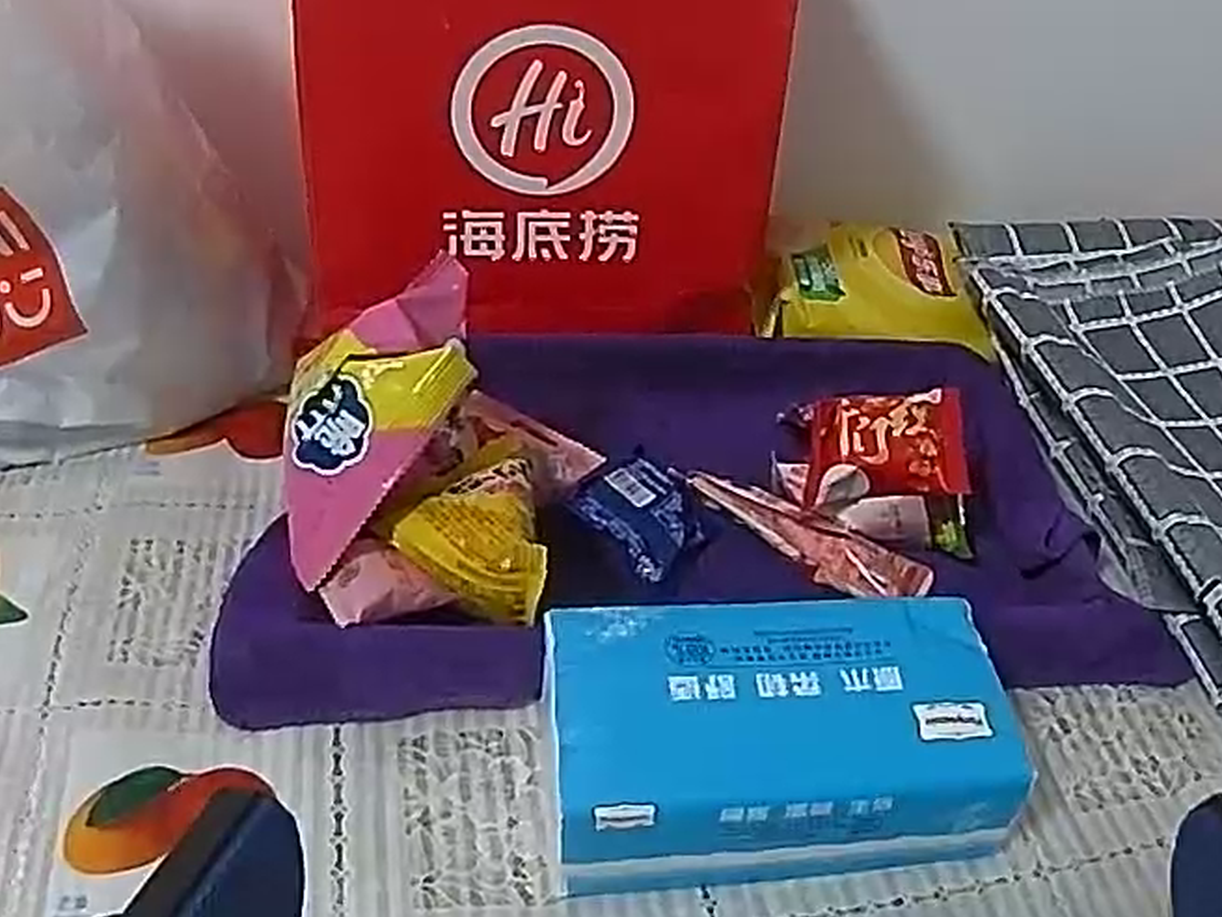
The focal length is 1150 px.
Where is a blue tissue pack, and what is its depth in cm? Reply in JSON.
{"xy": [719, 742], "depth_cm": 34.9}
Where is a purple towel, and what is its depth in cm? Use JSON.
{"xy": [688, 397], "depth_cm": 57.9}
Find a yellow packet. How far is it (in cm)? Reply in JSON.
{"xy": [865, 280], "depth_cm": 62.7}
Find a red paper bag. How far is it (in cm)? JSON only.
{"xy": [533, 36], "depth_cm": 47.4}
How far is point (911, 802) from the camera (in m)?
0.352
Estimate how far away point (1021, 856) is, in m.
0.393
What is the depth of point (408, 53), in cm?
46.6
